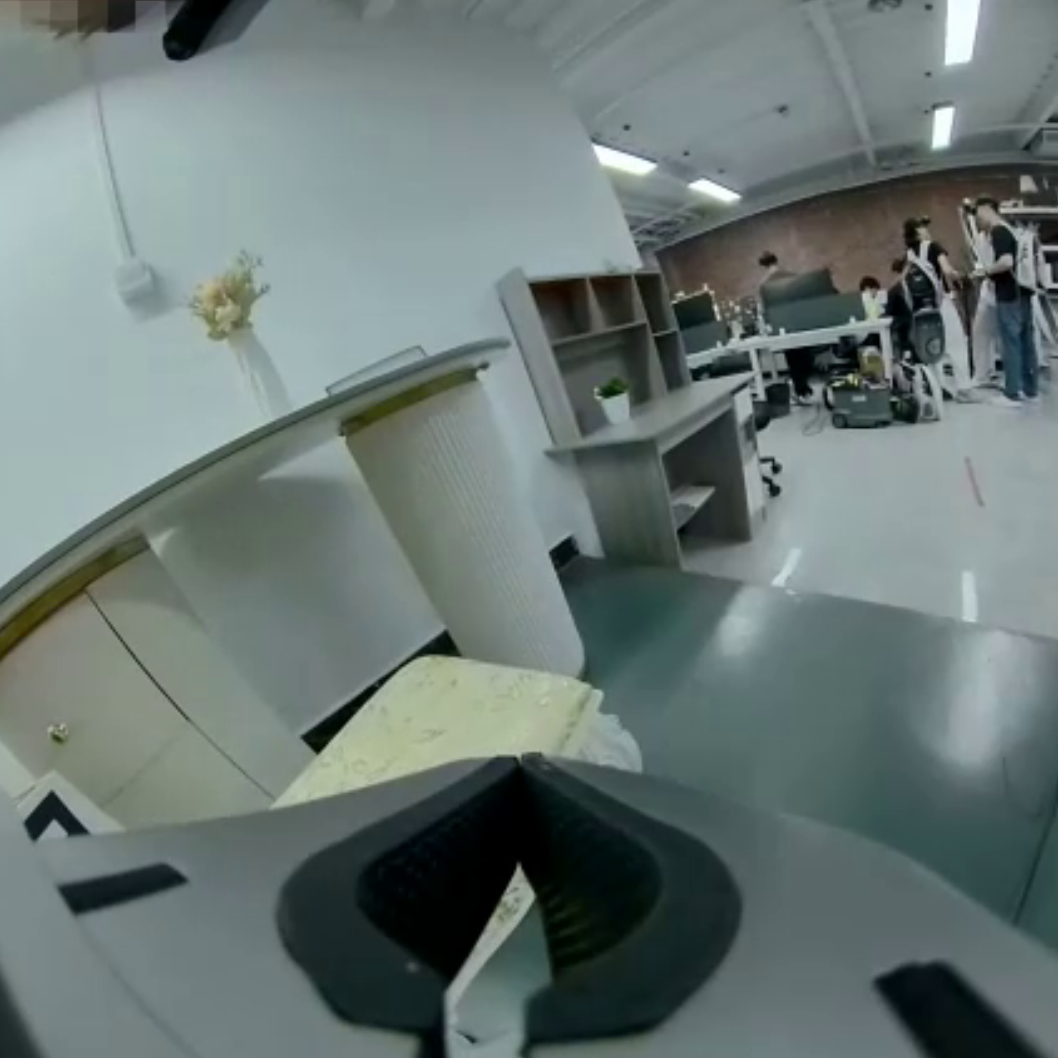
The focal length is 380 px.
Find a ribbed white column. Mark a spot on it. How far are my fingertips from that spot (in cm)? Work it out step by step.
Where the fingertips would meet: at (497, 752), depth ≈ 10.7 cm
Ribbed white column: at (434, 462), depth ≈ 61.1 cm
Ahead = object depth - fingertip depth = 61.1 - 10.7 = 50.4 cm
Right of the fingertips ≈ -13.6 cm
Down from the fingertips ≈ -23.8 cm
Straight-line distance = sqrt(ahead^2 + right^2 + down^2) = sqrt(50.4^2 + (-13.6)^2 + (-23.8)^2) = 57.4 cm
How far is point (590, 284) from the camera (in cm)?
117.6
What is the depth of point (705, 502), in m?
1.695
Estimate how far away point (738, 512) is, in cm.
158.9
